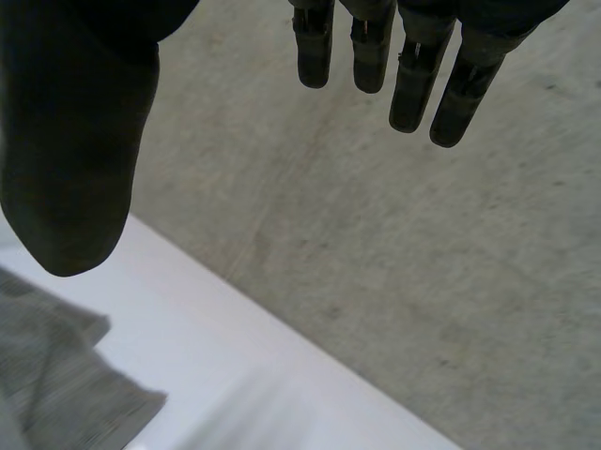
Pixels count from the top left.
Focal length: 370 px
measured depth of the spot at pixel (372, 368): 653 millimetres
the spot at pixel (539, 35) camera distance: 553 millimetres
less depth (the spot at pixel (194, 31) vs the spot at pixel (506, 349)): the spot at pixel (506, 349)
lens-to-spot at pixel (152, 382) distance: 428 millimetres
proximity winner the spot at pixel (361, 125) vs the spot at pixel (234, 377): the spot at pixel (234, 377)
